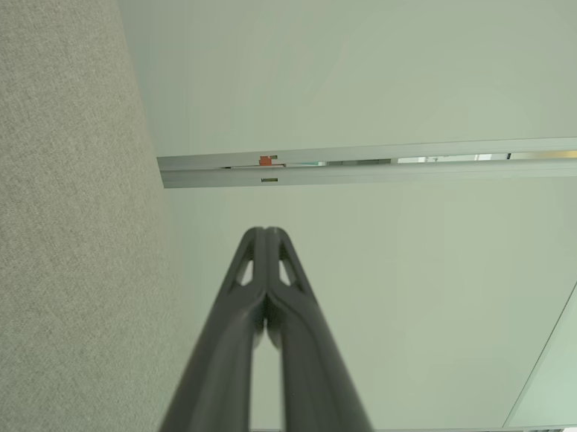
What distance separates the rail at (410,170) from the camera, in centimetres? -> Estimated at 77.1 centimetres.
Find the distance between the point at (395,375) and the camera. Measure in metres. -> The depth is 1.126 metres.
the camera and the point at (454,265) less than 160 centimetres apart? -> yes
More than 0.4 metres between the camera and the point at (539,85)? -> yes
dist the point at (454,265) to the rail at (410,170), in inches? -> I'd say 11.4 inches.
